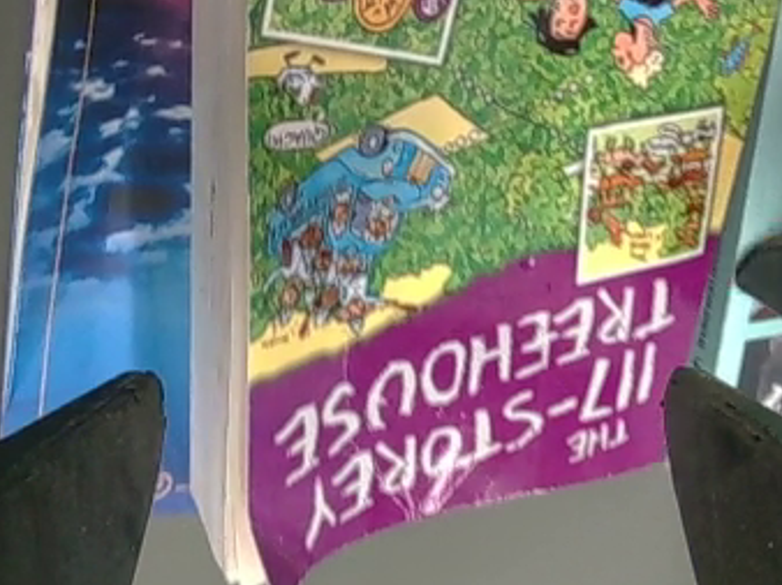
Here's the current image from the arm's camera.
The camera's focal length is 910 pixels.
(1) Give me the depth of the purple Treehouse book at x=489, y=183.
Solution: 7.3 in
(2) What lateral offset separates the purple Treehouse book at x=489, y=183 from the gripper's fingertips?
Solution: right 0.6 in
